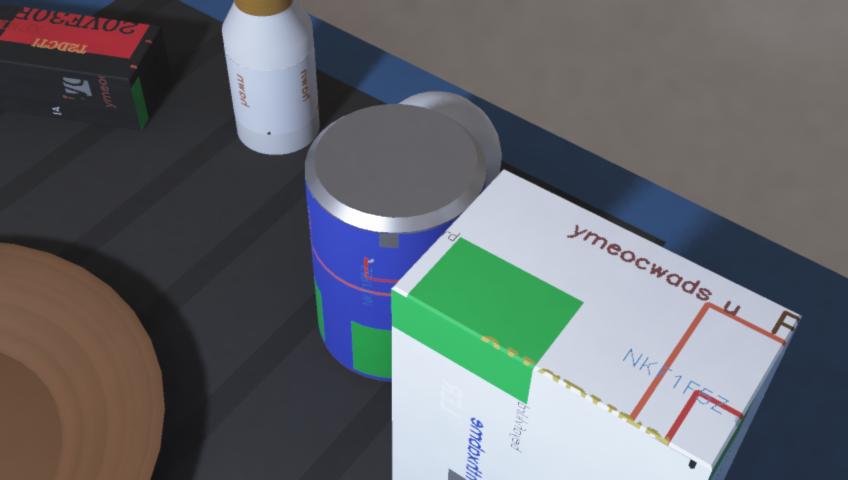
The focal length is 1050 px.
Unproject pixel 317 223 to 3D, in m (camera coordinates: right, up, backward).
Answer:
(-0.043, 0.007, -0.422)

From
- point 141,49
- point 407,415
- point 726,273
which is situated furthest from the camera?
point 141,49

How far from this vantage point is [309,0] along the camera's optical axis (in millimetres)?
2118

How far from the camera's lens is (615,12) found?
211.2cm

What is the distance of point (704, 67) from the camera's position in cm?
200.2

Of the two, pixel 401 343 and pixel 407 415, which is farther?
pixel 407 415

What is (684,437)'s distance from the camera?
0.277 meters

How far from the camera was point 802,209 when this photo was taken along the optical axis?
1.757 metres

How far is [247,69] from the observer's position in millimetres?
537

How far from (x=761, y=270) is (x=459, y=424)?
10.06 inches

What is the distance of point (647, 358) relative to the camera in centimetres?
29.4

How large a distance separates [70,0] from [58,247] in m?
0.214

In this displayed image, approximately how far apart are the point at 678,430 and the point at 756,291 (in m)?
0.264

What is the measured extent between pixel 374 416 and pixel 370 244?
0.325 ft

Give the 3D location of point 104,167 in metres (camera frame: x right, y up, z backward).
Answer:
(-0.174, 0.040, -0.571)

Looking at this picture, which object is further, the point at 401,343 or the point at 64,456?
the point at 64,456

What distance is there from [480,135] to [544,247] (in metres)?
0.195

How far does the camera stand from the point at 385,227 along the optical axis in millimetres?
401

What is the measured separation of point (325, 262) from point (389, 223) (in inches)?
1.85

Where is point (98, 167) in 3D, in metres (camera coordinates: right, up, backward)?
(-0.178, 0.040, -0.570)

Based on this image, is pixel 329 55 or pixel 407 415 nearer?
pixel 407 415

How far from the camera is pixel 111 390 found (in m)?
0.459

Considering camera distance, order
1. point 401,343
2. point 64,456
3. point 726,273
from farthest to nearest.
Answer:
point 726,273
point 64,456
point 401,343
